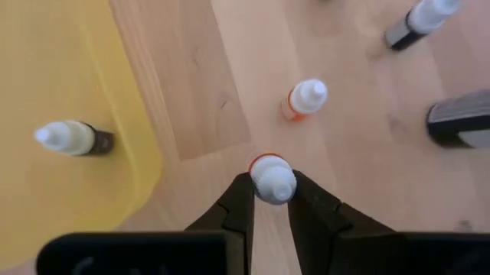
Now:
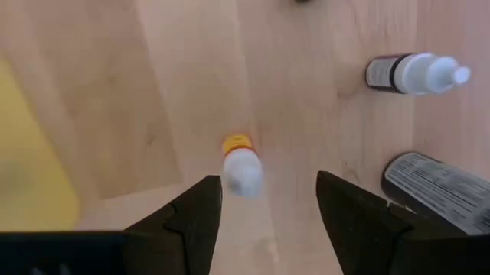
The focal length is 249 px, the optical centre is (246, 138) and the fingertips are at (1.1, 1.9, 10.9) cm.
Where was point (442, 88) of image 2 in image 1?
[451, 6]
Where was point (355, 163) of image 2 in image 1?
[398, 113]
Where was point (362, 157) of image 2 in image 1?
[402, 109]
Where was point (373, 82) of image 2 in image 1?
[393, 41]
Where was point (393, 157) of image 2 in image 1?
[431, 106]
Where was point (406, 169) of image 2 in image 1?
[446, 106]
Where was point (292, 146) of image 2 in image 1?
[339, 102]
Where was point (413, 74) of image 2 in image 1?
[426, 7]
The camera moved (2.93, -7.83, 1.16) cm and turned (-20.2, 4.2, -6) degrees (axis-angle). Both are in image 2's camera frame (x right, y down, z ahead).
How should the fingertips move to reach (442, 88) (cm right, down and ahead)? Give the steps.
In image 1: (451, 6)
Lens distortion: small
Without the rotation = (451, 6) rotated by (20.2, -4.2, 6) degrees = (493, -93)
Disparity in y = -93 - 88 = -181 px
Pixels from centre = -93 - 138 = -231 px
Depth = (focal length * move down - pixels from centre * move ahead) / disparity = (249 * (-7.83) - (-231) * 1.16) / (-181) = (-1949.67 - (-267.96)) / (-181) = -1681.71 / (-181) = 9.3 cm
Right of the camera = (x - centre x) * depth / focal length = (442 - 246) * 9.3 / 249 = 7.3 cm
Down from the camera = (y - centre y) * depth / focal length = (88 - 138) * 9.3 / 249 = -1.9 cm
Offset = (right, down, depth) - fingertips = (7.3, -1.9, 9.3) - (1.1, 1.9, 10.9) = (6.2, -3.8, -1.6) cm
Between the fingers? no
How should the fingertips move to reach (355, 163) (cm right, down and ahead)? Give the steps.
In image 1: (398, 113)
Lens distortion: small
Without the rotation = (398, 113) rotated by (20.2, -4.2, 6) degrees = (393, 37)
Disparity in y = 37 - 163 = -126 px
Pixels from centre = 37 - 138 = -101 px
Depth = (focal length * move down - pixels from centre * move ahead) / disparity = (249 * (-7.83) - (-101) * 1.16) / (-126) = (-1949.67 - (-117.16)) / (-126) = -1832.51 / (-126) = 14.5 cm
Right of the camera = (x - centre x) * depth / focal length = (355 - 246) * 14.5 / 249 = 6.3 cm
Down from the camera = (y - centre y) * depth / focal length = (163 - 138) * 14.5 / 249 = 1.5 cm
Offset = (right, down, depth) - fingertips = (6.3, 1.5, 14.5) - (1.1, 1.9, 10.9) = (5.2, -0.4, 3.6) cm
Between the fingers? no
